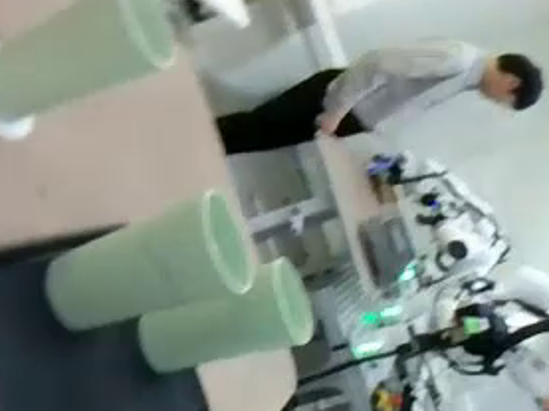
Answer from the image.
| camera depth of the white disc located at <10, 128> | 0.62 meters |
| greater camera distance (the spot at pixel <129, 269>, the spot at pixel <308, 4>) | The spot at pixel <308, 4> |
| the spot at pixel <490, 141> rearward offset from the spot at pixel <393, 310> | 2.47 meters |
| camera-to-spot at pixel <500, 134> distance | 5.16 meters |
